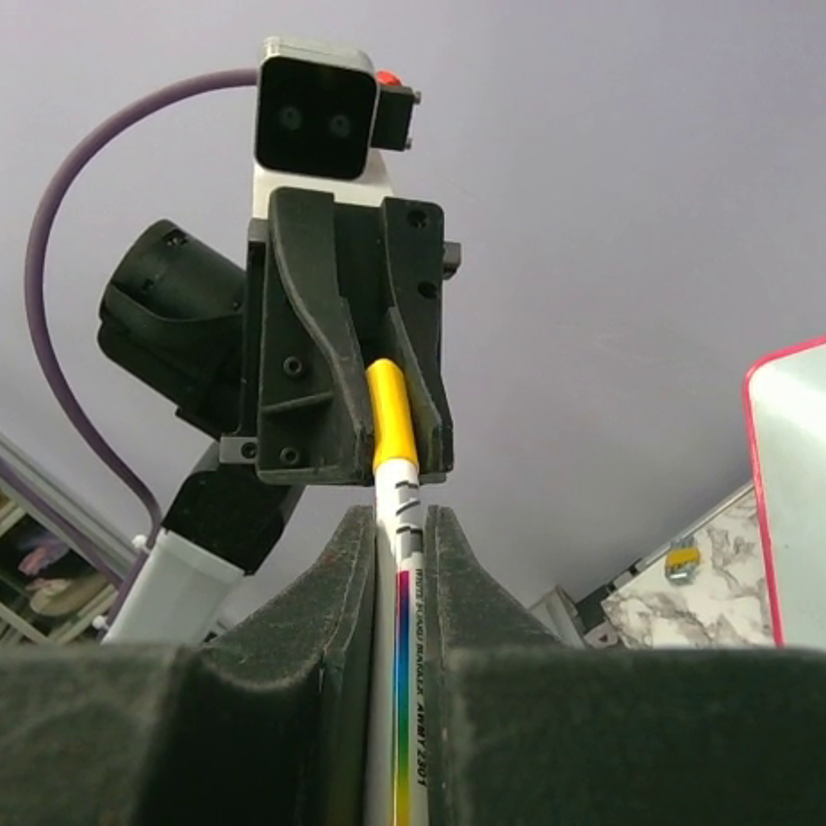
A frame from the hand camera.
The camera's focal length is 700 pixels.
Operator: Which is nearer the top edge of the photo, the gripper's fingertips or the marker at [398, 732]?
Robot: The gripper's fingertips are nearer the top of the photo than the marker at [398, 732].
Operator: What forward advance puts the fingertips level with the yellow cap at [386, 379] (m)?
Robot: Still 0.048 m.
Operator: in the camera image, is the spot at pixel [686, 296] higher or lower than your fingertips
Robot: The spot at pixel [686, 296] is higher in the camera image.
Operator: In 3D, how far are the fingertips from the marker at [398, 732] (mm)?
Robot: My estimate: 55 mm.
